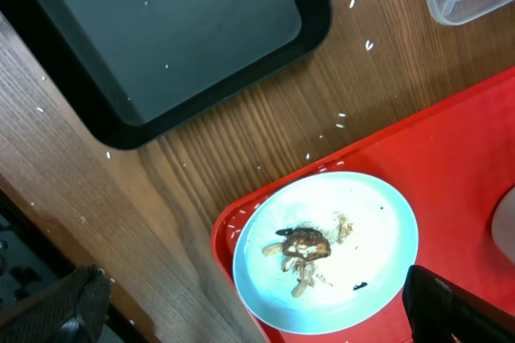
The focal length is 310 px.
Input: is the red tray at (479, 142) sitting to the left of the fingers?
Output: no
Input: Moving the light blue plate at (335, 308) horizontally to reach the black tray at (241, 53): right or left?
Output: left
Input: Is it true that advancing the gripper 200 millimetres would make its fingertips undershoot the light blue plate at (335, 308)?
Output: no
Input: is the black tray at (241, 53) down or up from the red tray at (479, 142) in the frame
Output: up
